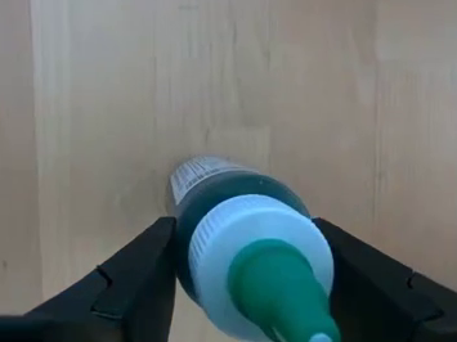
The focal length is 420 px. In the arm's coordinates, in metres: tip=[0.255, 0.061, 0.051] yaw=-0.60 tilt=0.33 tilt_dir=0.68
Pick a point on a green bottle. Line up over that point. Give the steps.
Green bottle: pixel (223, 205)
Where the gripper would land: (239, 236)
Gap right in the image ≈ -0.007 m
Gap up in the image ≈ 0.011 m
Image right, in the arm's axes = (cos(yaw), sin(yaw)) = (cos(-0.60), sin(-0.60)) = (0.825, -0.565)
Image up, in the arm's axes = (-sin(yaw), cos(yaw)) = (0.565, 0.825)
Move = gap right · image right + gap up · image up = -0.007 · (0.825, -0.565) + 0.011 · (0.565, 0.825) = (0.000, 0.013) m
New position = tip + move = (0.255, 0.061) + (0.000, 0.013) = (0.255, 0.074) m
Distance to move = √(0.000² + 0.013²) = 0.013 m
Lined up already (within 0.02 m)? 0.013 < 0.02, so yes
